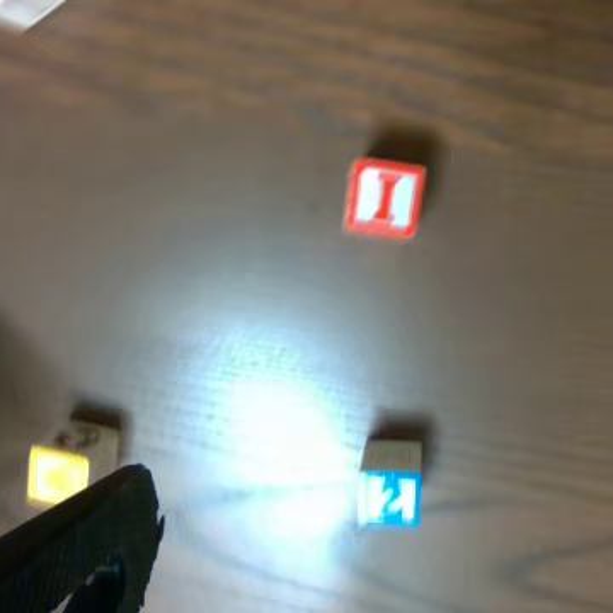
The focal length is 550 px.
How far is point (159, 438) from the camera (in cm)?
29.9
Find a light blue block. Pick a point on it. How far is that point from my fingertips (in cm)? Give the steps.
Where the fingertips would meet: pixel (388, 507), depth ≈ 9.5 cm
Light blue block: pixel (389, 487), depth ≈ 26.4 cm
Forward = object depth - fingertip depth = 26.4 - 9.5 = 16.9 cm
Right of the fingertips ≈ 0.0 cm
Down from the fingertips ≈ 5.3 cm
Straight-line distance = √(forward² + right² + down²) = √(16.9² + 0.0² + 5.3²) = 17.7 cm
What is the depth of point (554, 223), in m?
0.261
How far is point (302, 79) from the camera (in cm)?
25.1
